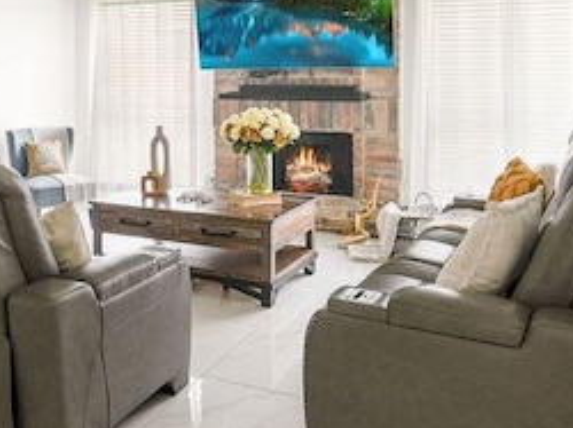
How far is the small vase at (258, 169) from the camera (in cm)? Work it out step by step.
Edge pixels: (258, 148), (258, 195)
Physical span ≈ 30.5 cm
Span in pixels = 195 - 148 = 47 px
Focal length ≈ 660 px
Depth = focal length * physical span / span in pixels = 660 * 30.5 / 47 = 428.3 cm
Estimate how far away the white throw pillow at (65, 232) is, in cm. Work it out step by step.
Edge pixels: (59, 204), (77, 270)
Physical span ≈ 25.1 cm
Span in pixels = sqrt((77 - 59)^2 + (270 - 204)^2) = 68 px
Depth = focal length * physical span / span in pixels = 660 * 25.1 / 68 = 243.6 cm
